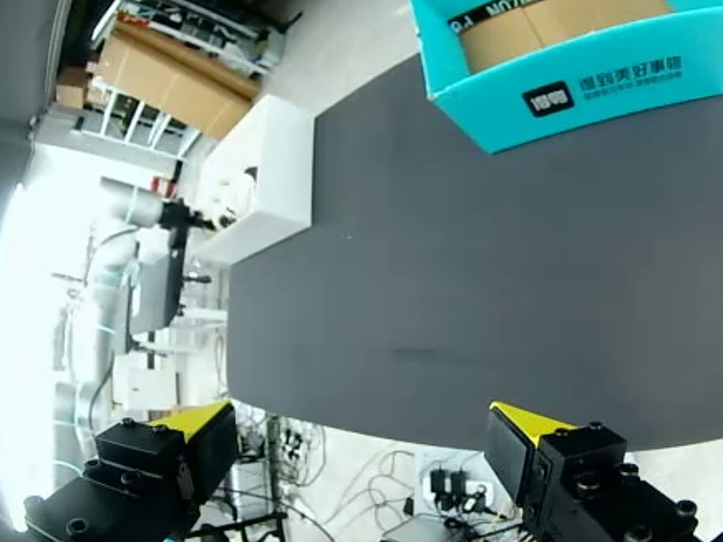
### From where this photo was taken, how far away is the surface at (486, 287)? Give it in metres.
I'd say 0.446 m.

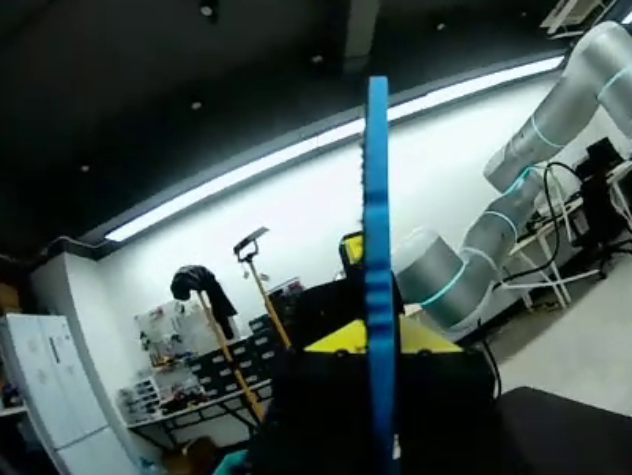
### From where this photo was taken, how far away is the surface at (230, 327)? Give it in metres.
I'd say 2.544 m.

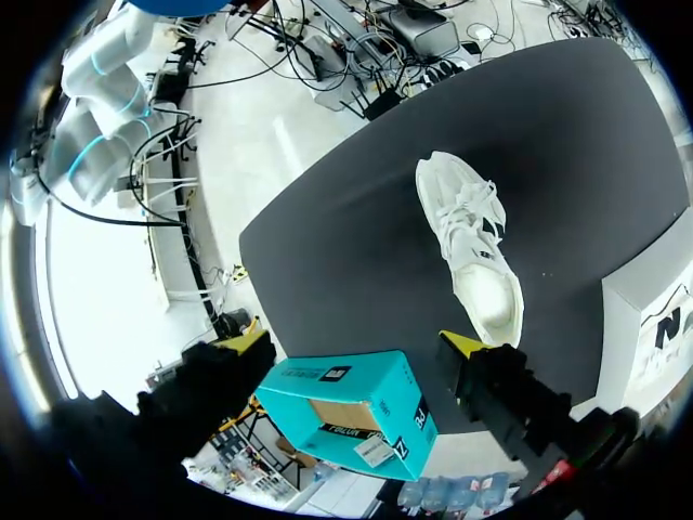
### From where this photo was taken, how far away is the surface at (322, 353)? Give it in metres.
I'd say 0.544 m.

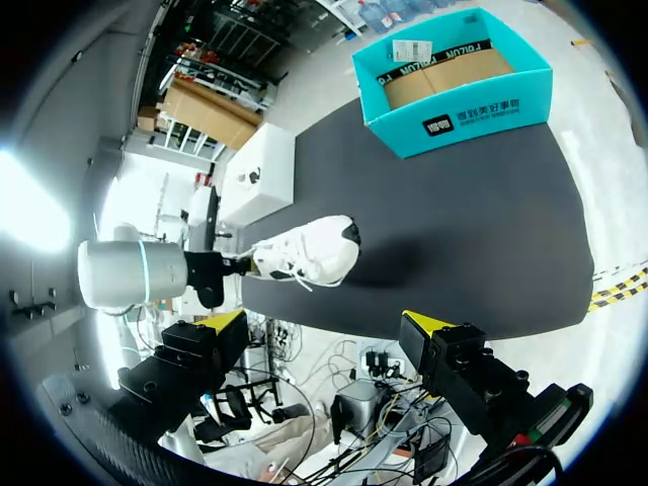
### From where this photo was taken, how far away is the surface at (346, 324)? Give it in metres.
I'd say 0.514 m.

